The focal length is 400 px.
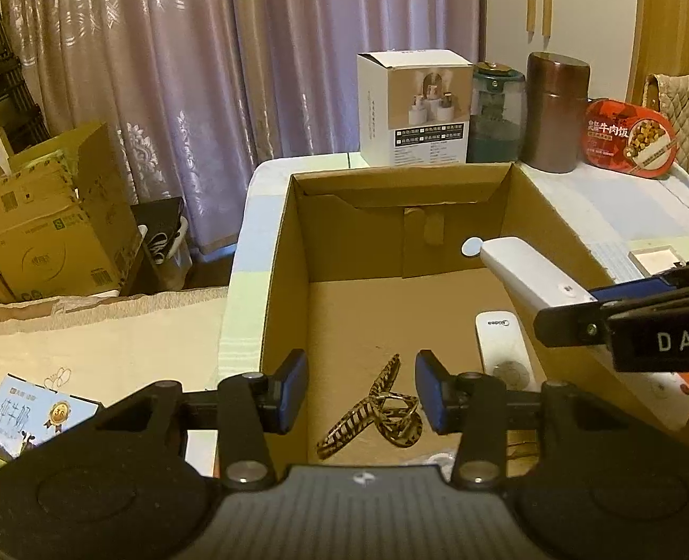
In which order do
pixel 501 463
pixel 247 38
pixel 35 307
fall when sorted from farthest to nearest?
pixel 247 38, pixel 35 307, pixel 501 463

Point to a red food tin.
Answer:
(628,136)

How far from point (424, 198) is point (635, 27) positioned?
0.68 metres

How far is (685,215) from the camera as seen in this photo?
468 millimetres

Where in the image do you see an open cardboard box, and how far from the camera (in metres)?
(278,264), 0.261 metres

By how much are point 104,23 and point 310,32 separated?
2.597 feet

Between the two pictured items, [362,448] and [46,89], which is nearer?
[362,448]

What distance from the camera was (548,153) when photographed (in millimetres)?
571

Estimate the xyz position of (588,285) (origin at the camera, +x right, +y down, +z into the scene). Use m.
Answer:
(0.165, 0.005, 0.233)

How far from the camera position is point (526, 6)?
86.4 cm

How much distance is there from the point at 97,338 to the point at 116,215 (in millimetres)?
384

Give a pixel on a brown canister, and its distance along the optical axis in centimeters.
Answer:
(557, 113), 52.6 centimeters

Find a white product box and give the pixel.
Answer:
[413, 107]

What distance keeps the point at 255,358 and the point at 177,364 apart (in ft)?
1.35

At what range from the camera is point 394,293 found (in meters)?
0.40

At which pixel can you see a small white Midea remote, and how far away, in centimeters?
[504,359], 31.1 centimeters

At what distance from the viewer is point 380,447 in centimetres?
27.7

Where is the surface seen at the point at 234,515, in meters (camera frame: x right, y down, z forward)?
(-0.017, 0.036, 0.051)

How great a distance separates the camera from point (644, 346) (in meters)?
0.09

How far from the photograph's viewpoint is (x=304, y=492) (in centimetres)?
5.7

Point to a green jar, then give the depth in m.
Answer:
(496, 115), 0.523 m

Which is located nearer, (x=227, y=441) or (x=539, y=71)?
(x=227, y=441)

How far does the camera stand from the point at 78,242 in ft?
2.71
